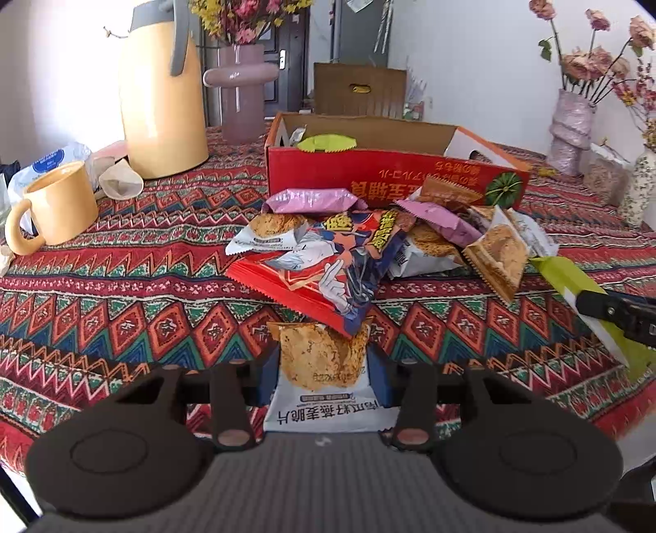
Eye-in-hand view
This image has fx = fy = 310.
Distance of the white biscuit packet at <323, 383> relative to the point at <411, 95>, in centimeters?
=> 250.8 cm
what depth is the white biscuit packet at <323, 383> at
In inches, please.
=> 5.7 in
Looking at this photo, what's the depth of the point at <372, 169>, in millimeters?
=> 300 mm
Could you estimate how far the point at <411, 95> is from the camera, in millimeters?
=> 2068 mm
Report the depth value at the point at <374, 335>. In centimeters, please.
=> 19.6 cm
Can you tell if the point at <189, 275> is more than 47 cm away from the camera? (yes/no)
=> no
